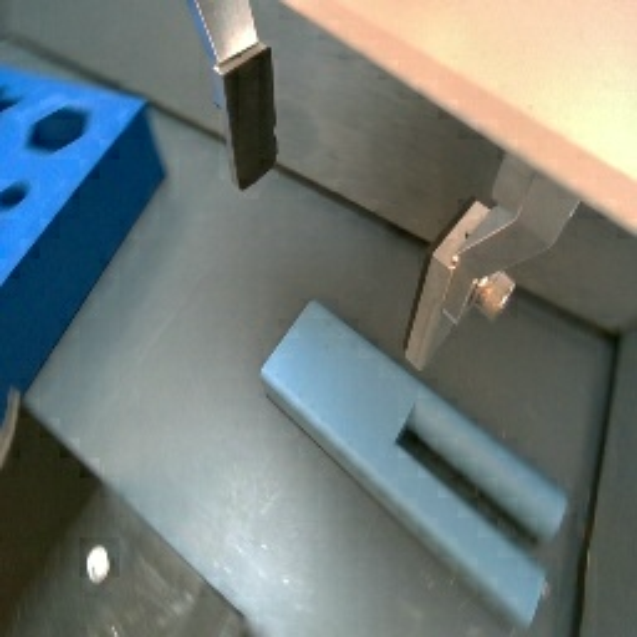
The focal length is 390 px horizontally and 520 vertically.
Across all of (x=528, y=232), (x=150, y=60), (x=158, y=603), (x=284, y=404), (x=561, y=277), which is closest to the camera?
(x=528, y=232)

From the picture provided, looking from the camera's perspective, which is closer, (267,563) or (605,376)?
(267,563)

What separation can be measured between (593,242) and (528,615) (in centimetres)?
16.3

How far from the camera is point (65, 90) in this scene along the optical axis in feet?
0.97

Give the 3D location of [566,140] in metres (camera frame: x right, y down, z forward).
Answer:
(0.045, -0.024, 0.068)

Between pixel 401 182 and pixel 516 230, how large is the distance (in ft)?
0.60

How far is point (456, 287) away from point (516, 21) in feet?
0.19

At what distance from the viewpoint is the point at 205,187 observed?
315 millimetres

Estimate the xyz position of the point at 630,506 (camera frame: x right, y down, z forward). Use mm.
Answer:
(145, 64, 175)

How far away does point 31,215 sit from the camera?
0.23m

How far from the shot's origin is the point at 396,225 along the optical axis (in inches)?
10.98

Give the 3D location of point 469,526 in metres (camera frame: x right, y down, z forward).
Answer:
(0.071, 0.070, 0.174)

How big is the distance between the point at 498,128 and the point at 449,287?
0.05 m

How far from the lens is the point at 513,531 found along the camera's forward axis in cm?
19.0

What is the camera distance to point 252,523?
0.20 m

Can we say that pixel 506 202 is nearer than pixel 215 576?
Yes

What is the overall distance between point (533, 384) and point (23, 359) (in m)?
0.30

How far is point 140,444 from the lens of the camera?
218mm

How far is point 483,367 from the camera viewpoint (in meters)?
0.23

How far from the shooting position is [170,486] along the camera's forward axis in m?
0.21

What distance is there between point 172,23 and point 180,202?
0.14 metres

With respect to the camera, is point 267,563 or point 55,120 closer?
point 267,563

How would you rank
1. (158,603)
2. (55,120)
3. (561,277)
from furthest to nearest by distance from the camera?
1. (55,120)
2. (561,277)
3. (158,603)
